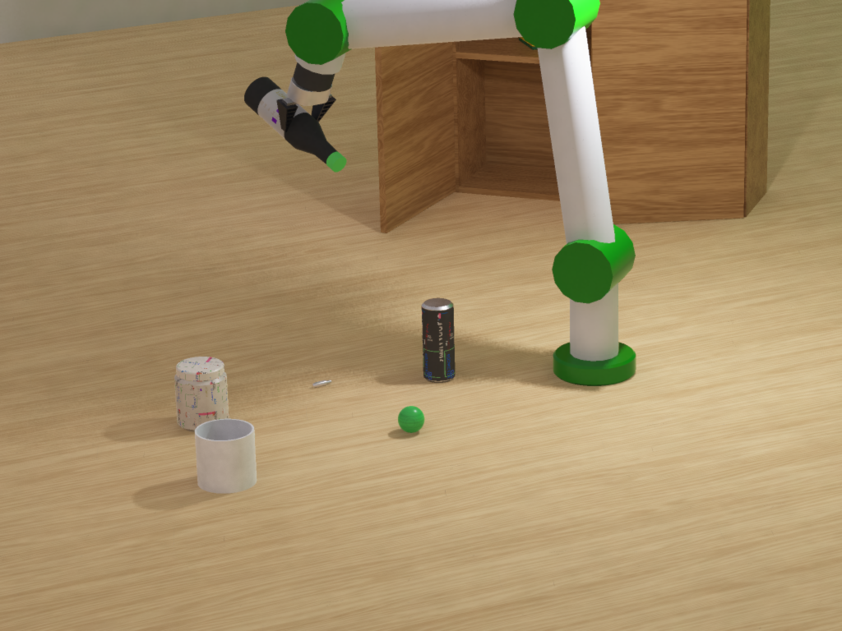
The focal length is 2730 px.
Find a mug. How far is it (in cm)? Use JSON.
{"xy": [225, 456], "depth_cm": 410.8}
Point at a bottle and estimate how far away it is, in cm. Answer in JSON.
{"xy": [300, 125], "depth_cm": 460.3}
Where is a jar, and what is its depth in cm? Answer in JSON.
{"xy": [201, 392], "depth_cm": 433.2}
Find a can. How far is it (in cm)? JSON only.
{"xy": [438, 340], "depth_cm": 450.9}
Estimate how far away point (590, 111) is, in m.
4.402
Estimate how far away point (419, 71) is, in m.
5.324
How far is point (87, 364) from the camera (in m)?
4.664
